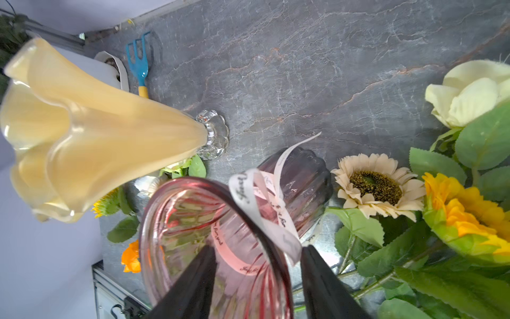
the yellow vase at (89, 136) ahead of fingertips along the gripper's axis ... 2.6 in
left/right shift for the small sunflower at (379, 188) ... 5.3 in right
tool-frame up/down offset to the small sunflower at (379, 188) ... 1.2 in down
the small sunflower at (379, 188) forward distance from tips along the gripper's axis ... 3.8 in
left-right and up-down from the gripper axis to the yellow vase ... 5.1 in left, 1.5 in up
